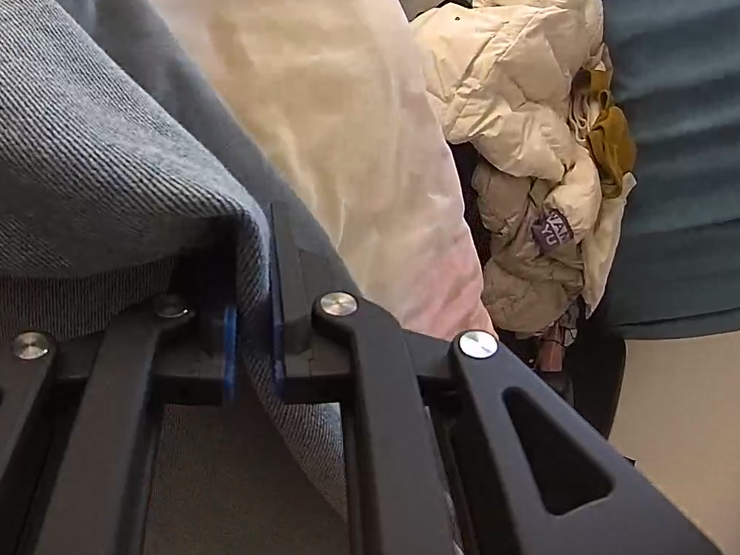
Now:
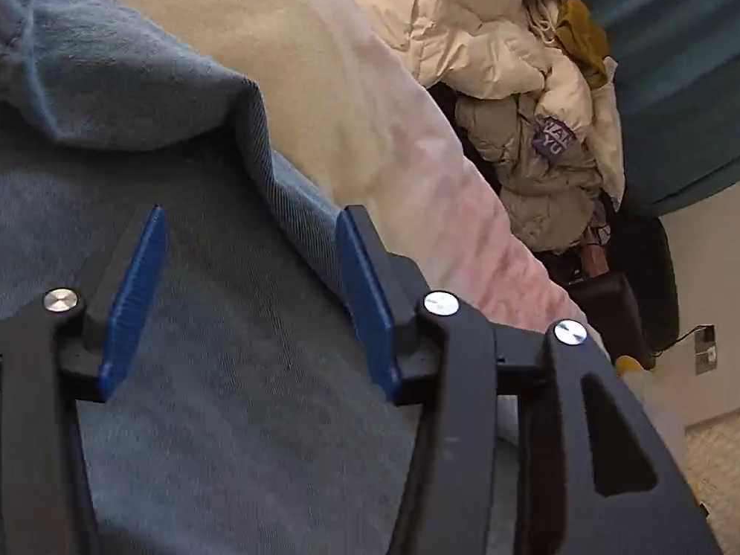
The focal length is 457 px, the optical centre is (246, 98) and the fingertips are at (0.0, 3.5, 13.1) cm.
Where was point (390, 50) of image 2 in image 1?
[433, 104]
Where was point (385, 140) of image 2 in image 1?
[402, 181]
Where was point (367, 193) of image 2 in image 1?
[373, 222]
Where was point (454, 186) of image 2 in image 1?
[445, 239]
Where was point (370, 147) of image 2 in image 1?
[388, 184]
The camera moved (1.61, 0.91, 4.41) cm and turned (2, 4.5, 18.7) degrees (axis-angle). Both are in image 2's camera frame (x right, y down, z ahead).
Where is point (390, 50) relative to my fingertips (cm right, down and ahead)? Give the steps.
Match in image 1: (433, 104)
Lens distortion: too large to triangulate
Estimated depth ≈ 31.4 cm
Right of the camera ≈ 10.3 cm
Down from the camera ≈ -3.4 cm
From the fingertips = (right, down, depth) − fingertips = (10.3, -3.4, 31.4) − (0.0, 3.5, 13.1) = (10.3, -6.9, 18.3) cm
Between the fingers? no
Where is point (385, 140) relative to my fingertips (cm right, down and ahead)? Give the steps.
Match in image 1: (402, 181)
Lens distortion: small
Without the rotation = (402, 181) rotated by (-2, -4.5, -18.7) degrees = (384, 147)
Shift in y = 147 − 140 = 7 px, too small to triangulate
Estimated depth ≈ 27.8 cm
Right of the camera ≈ 8.8 cm
Down from the camera ≈ 2.6 cm
From the fingertips = (right, down, depth) − fingertips = (8.8, 2.6, 27.8) − (0.0, 3.5, 13.1) = (8.8, -0.9, 14.7) cm
Between the fingers? no
